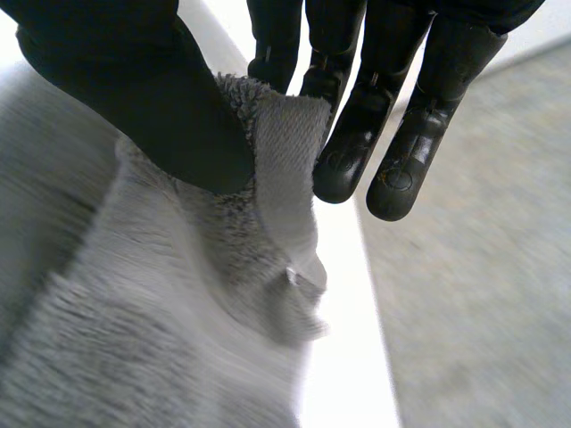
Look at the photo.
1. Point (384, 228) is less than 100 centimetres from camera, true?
Yes
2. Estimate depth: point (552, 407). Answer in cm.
49.1 centimetres
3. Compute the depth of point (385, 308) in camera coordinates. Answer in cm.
66.0 centimetres
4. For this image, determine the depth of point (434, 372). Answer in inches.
22.7 inches
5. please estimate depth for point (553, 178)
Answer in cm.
62.2 centimetres
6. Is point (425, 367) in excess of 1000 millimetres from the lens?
No
